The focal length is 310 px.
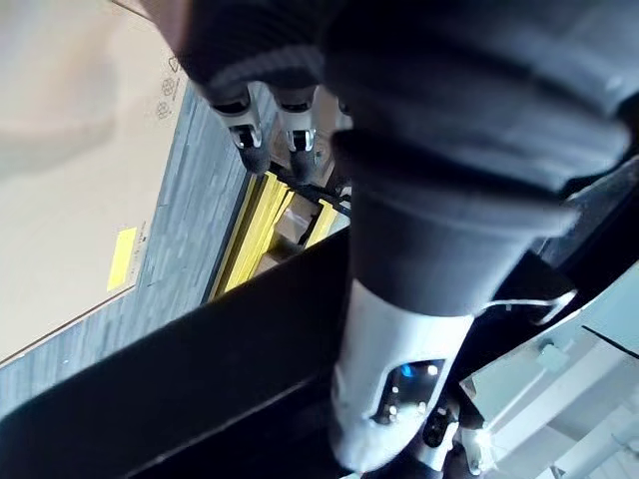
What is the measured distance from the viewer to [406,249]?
6.8cm

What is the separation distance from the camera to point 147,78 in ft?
1.095

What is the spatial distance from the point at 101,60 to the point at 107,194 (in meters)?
0.150

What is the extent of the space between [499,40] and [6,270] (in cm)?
42.7

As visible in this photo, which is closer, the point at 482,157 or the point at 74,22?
the point at 482,157

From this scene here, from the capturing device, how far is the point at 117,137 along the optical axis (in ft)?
1.119

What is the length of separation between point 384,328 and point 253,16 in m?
0.079

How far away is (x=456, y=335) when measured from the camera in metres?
0.088

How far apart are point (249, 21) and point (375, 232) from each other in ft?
0.168

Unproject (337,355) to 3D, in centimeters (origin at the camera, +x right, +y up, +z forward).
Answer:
(0.4, -3.5, 11.1)

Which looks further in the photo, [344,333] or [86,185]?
[86,185]

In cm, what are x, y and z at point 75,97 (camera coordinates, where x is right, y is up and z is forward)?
(-22.3, 14.3, 27.7)

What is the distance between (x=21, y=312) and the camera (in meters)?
0.348

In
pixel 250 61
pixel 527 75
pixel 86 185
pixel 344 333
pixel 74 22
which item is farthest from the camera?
pixel 86 185

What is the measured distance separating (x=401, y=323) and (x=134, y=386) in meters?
0.088

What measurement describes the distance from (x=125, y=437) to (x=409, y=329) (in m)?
0.094

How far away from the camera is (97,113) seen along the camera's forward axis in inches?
12.00

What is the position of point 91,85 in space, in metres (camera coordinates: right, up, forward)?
(-0.214, 0.158, 0.284)

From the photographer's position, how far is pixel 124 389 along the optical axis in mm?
100

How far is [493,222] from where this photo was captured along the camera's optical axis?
6.2 centimetres

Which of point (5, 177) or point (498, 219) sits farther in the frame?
point (5, 177)

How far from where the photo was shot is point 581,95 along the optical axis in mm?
46

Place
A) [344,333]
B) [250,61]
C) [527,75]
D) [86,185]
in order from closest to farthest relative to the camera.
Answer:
[527,75]
[250,61]
[344,333]
[86,185]
